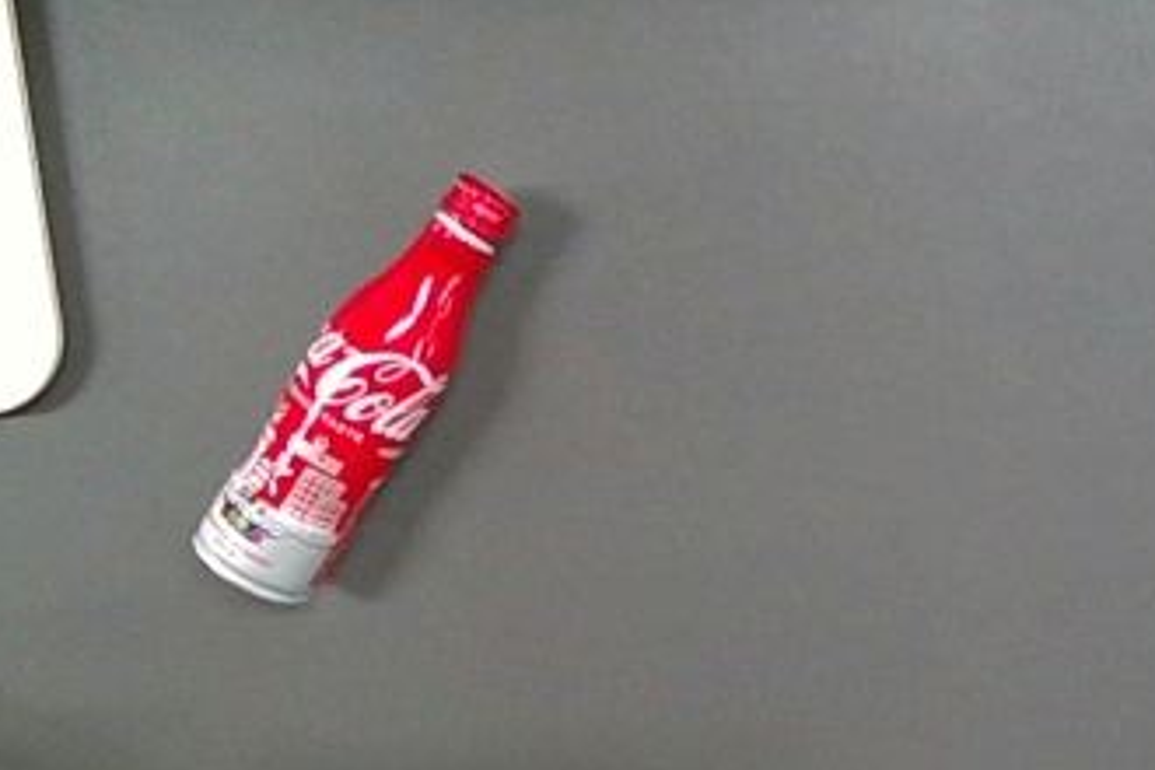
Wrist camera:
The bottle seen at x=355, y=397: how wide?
Close to 2.1 inches.

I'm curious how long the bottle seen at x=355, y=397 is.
It's 7.4 inches long.

